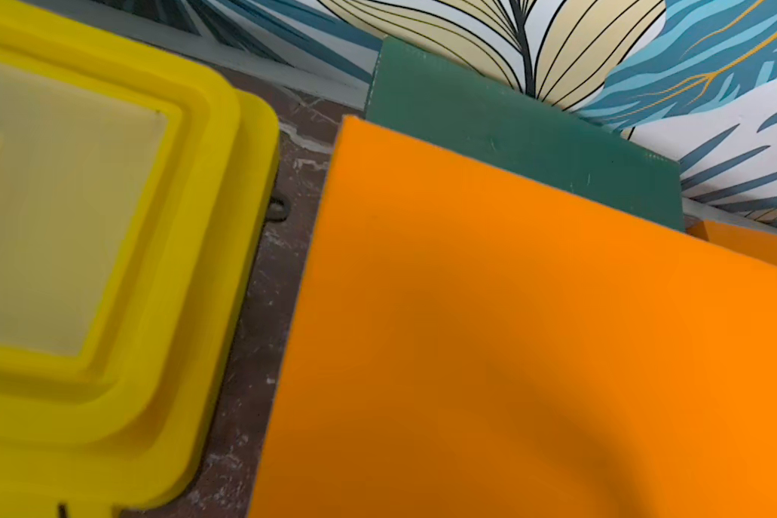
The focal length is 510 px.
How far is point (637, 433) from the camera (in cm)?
10.9
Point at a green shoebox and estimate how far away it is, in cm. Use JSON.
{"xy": [521, 143], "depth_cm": 35.2}
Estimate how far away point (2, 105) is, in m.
0.179
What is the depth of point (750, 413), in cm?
12.5
